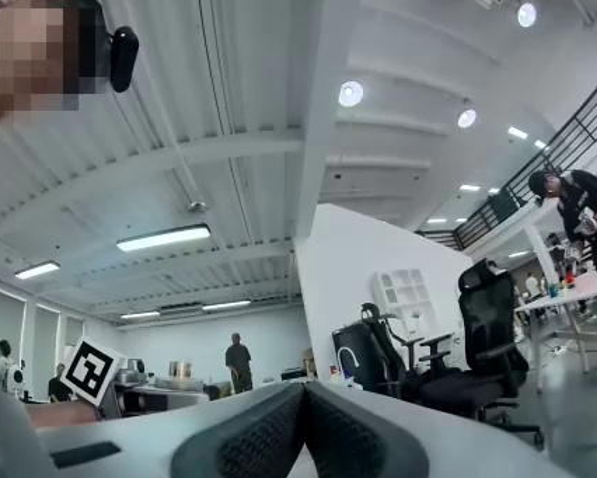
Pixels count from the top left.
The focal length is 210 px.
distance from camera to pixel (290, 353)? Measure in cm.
I'd say 472.7 cm.
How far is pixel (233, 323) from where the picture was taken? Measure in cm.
Maybe 502.5 cm.
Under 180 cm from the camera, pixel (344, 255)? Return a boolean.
False
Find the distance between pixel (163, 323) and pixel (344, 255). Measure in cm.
Roughly 486.8 cm.
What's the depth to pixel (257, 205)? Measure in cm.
Looks like 262.9 cm.
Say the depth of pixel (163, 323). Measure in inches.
186.8 in or so.
